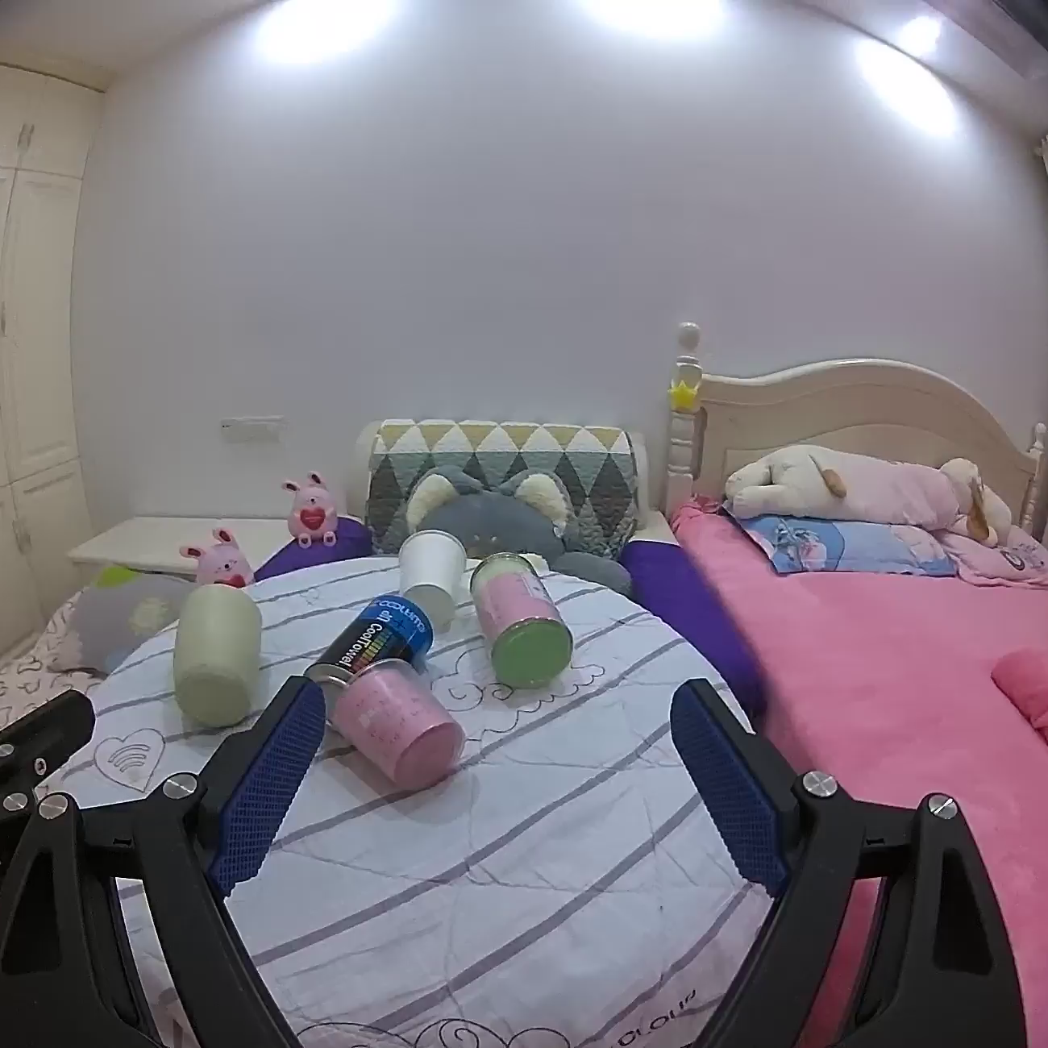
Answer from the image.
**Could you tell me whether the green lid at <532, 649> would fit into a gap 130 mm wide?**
yes

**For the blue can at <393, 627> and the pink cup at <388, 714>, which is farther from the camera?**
blue can

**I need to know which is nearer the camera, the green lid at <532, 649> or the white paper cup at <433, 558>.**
green lid

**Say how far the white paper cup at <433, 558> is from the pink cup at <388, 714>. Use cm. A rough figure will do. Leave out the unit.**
23

